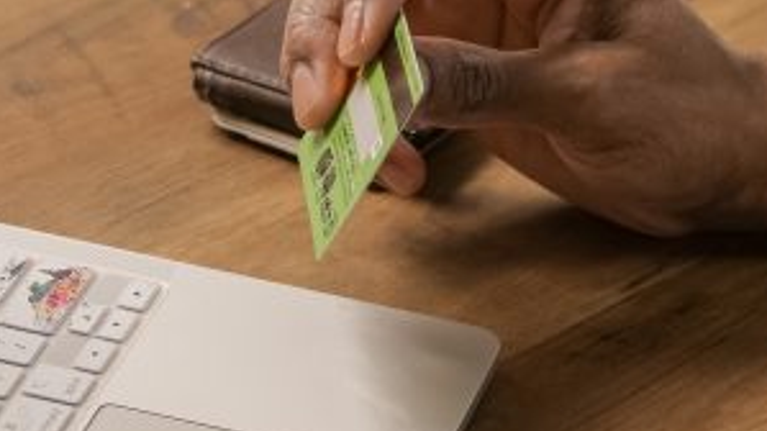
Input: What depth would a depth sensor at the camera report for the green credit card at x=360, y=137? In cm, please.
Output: approximately 112.5 centimeters
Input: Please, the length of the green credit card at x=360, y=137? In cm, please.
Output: approximately 7.9 centimeters
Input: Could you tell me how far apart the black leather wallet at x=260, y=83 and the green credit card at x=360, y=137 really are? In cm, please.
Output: approximately 11.5 centimeters
